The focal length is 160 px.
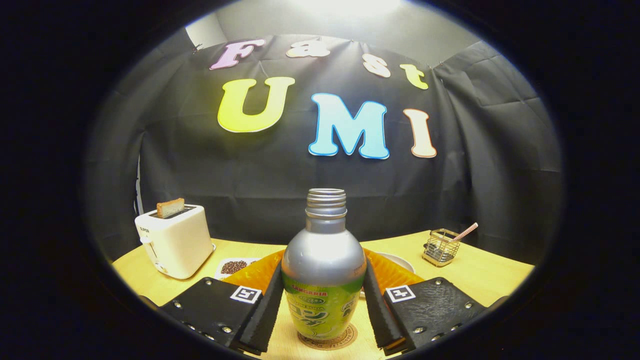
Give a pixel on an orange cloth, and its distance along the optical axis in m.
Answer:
[255, 273], 0.093 m

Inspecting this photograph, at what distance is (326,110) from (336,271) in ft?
2.01

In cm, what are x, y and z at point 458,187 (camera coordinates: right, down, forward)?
(79.1, 0.9, 74.2)

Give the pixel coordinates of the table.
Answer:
[480, 273]

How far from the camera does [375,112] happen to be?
1.987 ft

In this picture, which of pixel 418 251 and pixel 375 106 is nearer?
pixel 418 251

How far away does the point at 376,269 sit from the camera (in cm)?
10.1

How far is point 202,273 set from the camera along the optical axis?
241 mm

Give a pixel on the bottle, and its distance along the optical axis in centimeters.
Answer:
[322, 279], 8.6 centimeters

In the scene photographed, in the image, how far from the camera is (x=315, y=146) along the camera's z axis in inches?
21.82

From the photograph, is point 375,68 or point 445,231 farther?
point 375,68

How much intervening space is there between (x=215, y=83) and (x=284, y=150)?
0.53 metres

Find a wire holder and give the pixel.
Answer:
[439, 246]

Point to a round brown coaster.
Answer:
(328, 343)

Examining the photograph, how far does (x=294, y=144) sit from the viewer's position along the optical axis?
1.779 ft

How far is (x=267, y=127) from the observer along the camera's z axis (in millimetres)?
520

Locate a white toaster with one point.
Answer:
[175,242]

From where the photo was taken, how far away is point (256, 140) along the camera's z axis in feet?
1.69

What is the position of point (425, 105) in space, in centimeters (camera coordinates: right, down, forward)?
(56.5, -52.4, 68.6)

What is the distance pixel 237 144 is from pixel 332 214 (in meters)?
0.54

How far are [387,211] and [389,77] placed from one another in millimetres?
790

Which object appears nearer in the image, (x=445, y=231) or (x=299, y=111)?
(x=445, y=231)

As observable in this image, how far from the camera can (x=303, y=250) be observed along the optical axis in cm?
9.8
